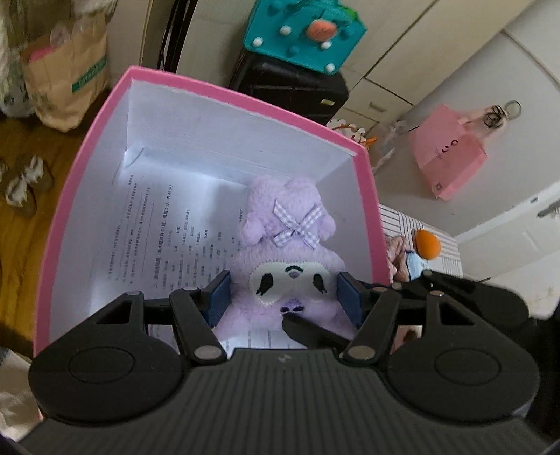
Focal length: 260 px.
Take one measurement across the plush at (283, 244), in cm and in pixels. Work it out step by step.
Real size ≈ 8.1 cm
Opposite edges: (283, 183), (284, 313)
Size in pixels = √((284 − 283)² + (313 − 183)²) = 130 px
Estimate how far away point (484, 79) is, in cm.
72.8
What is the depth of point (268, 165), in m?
0.24
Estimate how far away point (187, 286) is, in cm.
20.7
